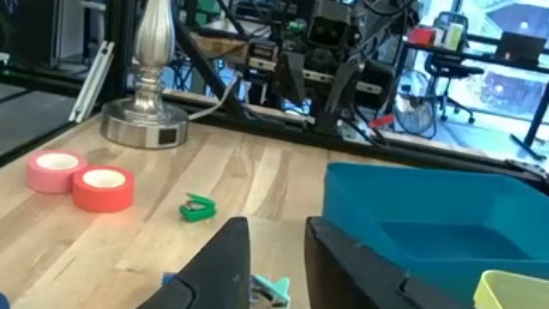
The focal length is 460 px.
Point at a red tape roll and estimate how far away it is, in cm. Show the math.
Position in the image: (102, 182)
Opposite edges: (72, 189), (133, 189)
Span in the image = 133 - 72 = 61 px
Actual span ≈ 6.0 cm
Depth = focal length × actual span / span in the image = 460 × 6.0 / 61 = 45.2 cm
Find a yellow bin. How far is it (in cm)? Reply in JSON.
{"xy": [535, 305], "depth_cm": 34.9}
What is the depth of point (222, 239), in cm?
9.2
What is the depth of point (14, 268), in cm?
36.1
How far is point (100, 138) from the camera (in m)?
0.65
